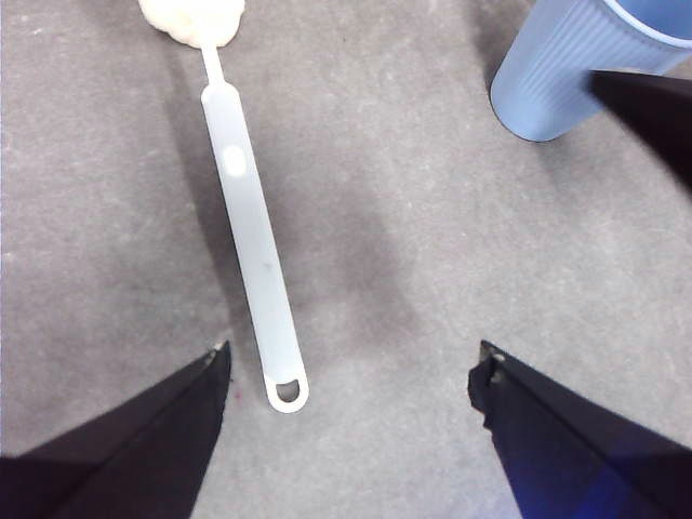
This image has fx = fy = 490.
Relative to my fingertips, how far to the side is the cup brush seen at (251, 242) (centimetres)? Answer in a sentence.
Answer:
Compared with the fingertips, the cup brush seen at (251, 242) sits off to the side by 5.1 cm to the left.
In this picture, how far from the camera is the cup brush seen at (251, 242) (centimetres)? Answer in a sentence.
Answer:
In camera coordinates, the cup brush seen at (251, 242) has a depth of 23.7 cm.
